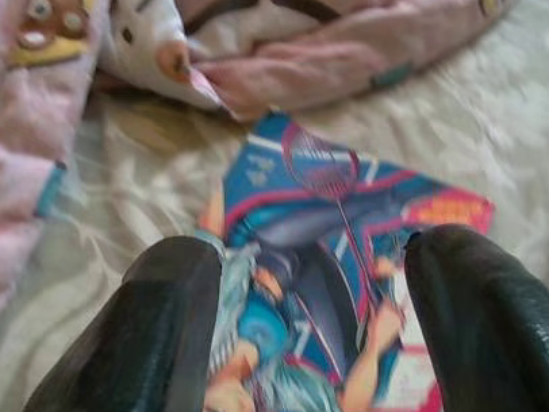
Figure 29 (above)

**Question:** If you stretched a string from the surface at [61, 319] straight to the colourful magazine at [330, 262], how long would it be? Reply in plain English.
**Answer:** The straight-line distance between the surface at [61, 319] and the colourful magazine at [330, 262] is 12.1 centimetres.

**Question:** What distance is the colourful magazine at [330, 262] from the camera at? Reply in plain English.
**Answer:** In camera coordinates, the colourful magazine at [330, 262] has a depth of 24.7 centimetres.

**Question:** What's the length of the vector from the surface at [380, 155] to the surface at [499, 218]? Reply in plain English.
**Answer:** The segment joining the surface at [380, 155] and the surface at [499, 218] has a length of 7.1 centimetres.

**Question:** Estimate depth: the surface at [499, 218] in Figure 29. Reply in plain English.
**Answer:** Seen from the camera, the surface at [499, 218] in Figure 29 lies at a depth of 27.4 centimetres.

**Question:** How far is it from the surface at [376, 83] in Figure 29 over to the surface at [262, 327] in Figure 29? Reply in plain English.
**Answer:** Between the surface at [376, 83] in Figure 29 and the surface at [262, 327] in Figure 29, the distance is 16.6 centimetres.

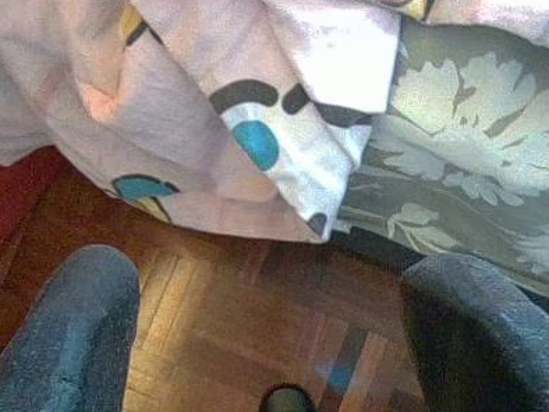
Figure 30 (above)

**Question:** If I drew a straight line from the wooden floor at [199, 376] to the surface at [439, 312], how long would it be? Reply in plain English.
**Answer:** In the real scene, the wooden floor at [199, 376] and the surface at [439, 312] are separated by 58.5 centimetres, point to point.

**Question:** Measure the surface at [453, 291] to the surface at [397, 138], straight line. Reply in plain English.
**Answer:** The actual distance between the surface at [453, 291] and the surface at [397, 138] is close to 19.4 centimetres.

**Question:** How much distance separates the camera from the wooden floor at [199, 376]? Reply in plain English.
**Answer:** In this image, the depth of the wooden floor at [199, 376] is roughly 63.3 centimetres.

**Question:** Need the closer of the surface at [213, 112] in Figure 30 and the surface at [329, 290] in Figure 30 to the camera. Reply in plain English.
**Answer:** Looking at the surface at [213, 112] in Figure 30 and the surface at [329, 290] in Figure 30, what sits nearer the lens is the surface at [213, 112] in Figure 30.

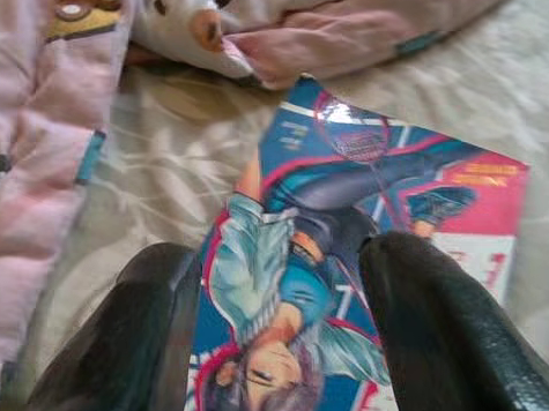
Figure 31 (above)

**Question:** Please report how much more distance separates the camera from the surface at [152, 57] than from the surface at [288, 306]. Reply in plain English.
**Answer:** Measured from the camera, the surface at [152, 57] sits behind the surface at [288, 306] by 7.4 centimetres.

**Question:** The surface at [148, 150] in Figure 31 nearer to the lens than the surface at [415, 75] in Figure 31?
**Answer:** yes

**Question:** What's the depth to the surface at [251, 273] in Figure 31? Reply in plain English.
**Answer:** The estimated depth of the surface at [251, 273] in Figure 31 from the camera is 19.9 centimetres.

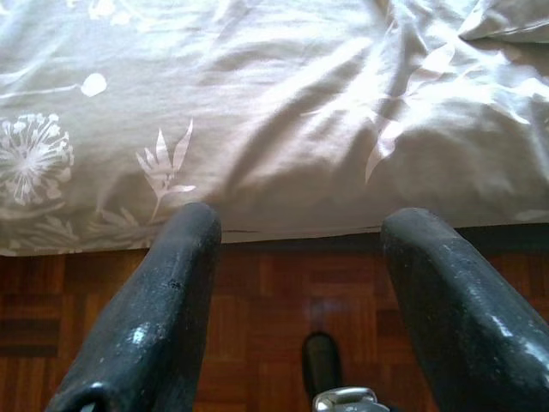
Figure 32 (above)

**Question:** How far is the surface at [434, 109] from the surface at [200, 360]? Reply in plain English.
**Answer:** A straight line from the surface at [434, 109] to the surface at [200, 360] would be 23.6 centimetres long.

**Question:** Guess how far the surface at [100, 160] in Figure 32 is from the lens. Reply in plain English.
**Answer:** The surface at [100, 160] in Figure 32 has a depth from the camera of 26.1 centimetres.

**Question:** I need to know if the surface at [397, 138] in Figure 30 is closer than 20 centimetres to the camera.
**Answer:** no

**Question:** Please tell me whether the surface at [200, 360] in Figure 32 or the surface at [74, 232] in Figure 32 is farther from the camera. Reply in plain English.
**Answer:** When the surface at [200, 360] in Figure 32 and the surface at [74, 232] in Figure 32 are compared by camera distance, the farther is the surface at [74, 232] in Figure 32.

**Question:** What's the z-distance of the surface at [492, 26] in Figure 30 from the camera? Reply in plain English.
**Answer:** From the lens, the surface at [492, 26] in Figure 30 is about 23.2 centimetres away.

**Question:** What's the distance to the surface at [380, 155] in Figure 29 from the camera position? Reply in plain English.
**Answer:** Judging by eye, the surface at [380, 155] in Figure 29 is 29.4 centimetres from the camera.

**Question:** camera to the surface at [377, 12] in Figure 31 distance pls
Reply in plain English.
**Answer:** The surface at [377, 12] in Figure 31 lies at roughly 26.5 centimetres from the camera.

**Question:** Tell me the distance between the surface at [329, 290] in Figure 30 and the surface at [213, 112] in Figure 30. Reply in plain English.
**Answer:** A straight line from the surface at [329, 290] in Figure 30 to the surface at [213, 112] in Figure 30 would be 43.3 centimetres long.

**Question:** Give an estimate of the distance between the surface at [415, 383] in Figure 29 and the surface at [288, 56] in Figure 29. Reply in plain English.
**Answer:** Straight-line distance, the surface at [415, 383] in Figure 29 to the surface at [288, 56] in Figure 29: 18.2 centimetres.

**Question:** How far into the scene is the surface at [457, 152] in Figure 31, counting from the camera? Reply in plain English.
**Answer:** Judging by eye, the surface at [457, 152] in Figure 31 is 23.7 centimetres from the camera.

